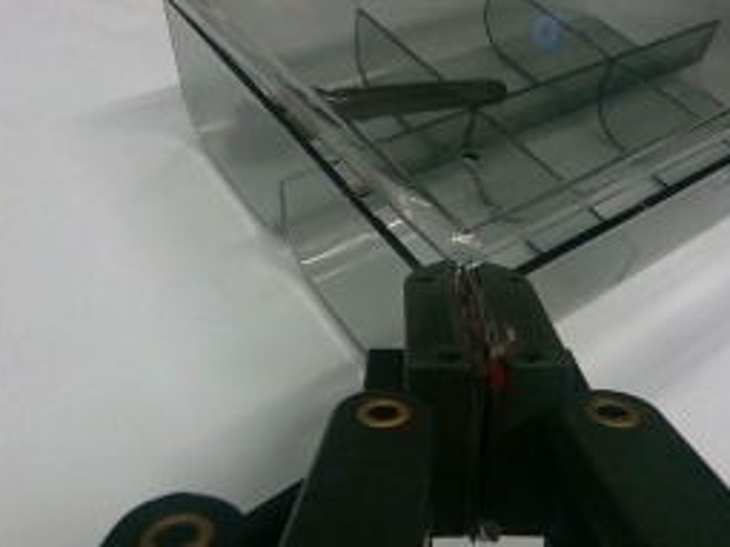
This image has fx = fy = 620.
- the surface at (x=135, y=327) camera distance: 153 millimeters
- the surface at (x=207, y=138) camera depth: 187 millimeters
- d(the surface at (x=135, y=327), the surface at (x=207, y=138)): 63 millimeters
